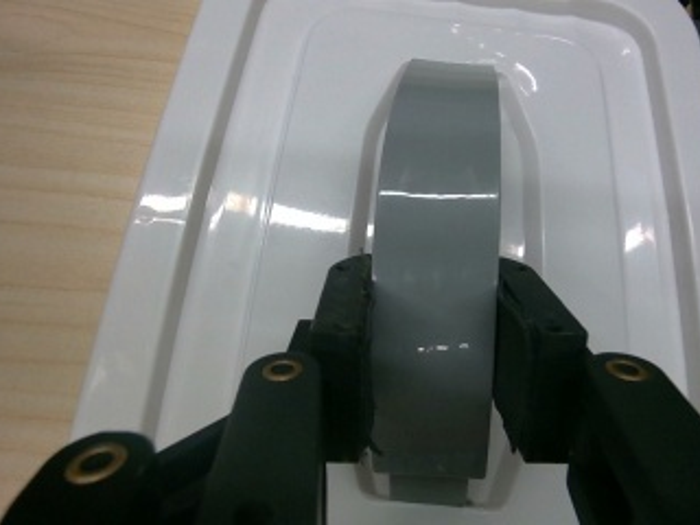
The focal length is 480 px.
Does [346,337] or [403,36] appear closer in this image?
[346,337]

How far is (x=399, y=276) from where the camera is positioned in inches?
3.30

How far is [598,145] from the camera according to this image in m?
0.145

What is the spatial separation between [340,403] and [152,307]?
0.246 feet

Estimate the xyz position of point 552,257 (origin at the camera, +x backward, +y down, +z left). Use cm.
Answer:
(-13.4, -0.2, -5.9)

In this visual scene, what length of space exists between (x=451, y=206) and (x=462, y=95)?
0.028 metres

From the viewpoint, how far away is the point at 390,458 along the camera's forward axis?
0.085m

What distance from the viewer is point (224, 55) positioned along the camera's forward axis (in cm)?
15.2

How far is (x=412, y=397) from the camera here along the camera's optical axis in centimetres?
8.2

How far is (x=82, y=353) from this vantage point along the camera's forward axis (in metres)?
0.130

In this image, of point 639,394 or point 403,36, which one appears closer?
point 639,394

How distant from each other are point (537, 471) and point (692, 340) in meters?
0.064

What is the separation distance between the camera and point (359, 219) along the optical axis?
138 millimetres

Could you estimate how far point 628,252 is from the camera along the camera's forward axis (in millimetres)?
133

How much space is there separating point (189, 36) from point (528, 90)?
4.35 inches

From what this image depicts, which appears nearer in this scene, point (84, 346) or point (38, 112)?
point (84, 346)

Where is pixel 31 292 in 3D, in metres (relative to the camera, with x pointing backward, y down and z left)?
(-0.136, 0.008, 0.087)
